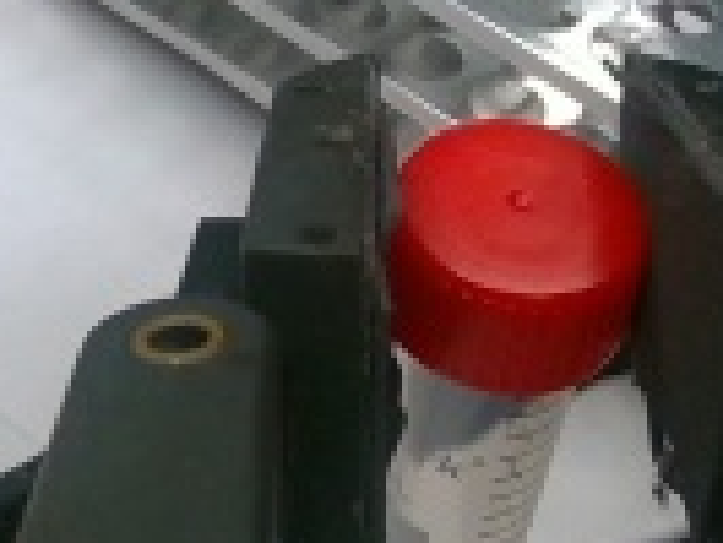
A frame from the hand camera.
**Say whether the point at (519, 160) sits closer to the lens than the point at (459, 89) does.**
yes

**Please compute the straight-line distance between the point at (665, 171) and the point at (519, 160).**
1.5 cm or so.

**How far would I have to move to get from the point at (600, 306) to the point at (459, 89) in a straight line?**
About 18.8 cm, straight-line.

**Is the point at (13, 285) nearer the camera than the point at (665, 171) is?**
no

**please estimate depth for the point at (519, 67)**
I'd estimate 26.1 cm.

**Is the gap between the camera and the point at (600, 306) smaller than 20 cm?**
yes

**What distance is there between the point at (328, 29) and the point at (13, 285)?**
I get 9.6 cm.

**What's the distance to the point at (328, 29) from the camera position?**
That's 28.4 cm.

